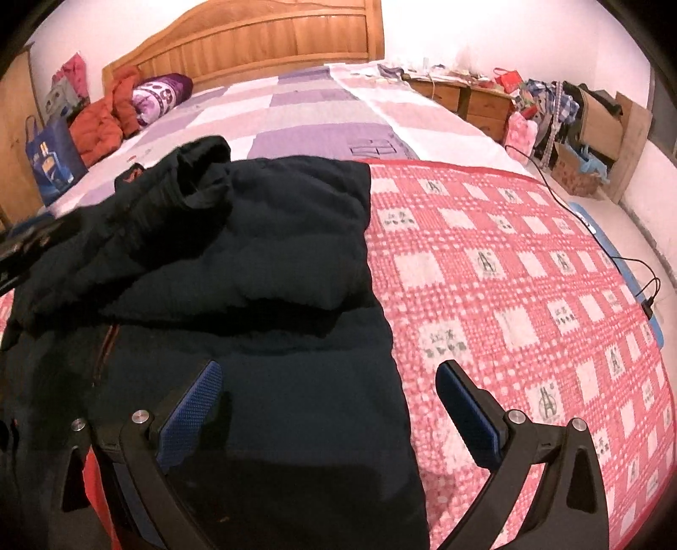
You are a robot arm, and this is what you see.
Query: how far away is the bed at pixel (507,275) from the dark padded jacket at pixel (253,270)
Result: Around 254 millimetres, point to point.
Query: how far away is the surface at (529,150) from the surface at (372,484)
Result: Around 2283 millimetres, point to point.
Query: how far away is the surface at (392,447) from the surface at (173,352)
Result: Around 168 millimetres, point to point.
Query: how far away is the surface at (296,403) from the surface at (453,351)
Result: Around 128 millimetres, point to point.
Query: How far does the camera sit from the bed at pixel (507,275)?
Result: Close to 240 millimetres.
Query: Checking: how far is the surface at (488,292) from my camera right now?
Result: The surface at (488,292) sits about 225 millimetres away.
Query: What's the camera depth reading for the dark padded jacket at pixel (253,270)?
Result: That's 174 millimetres.
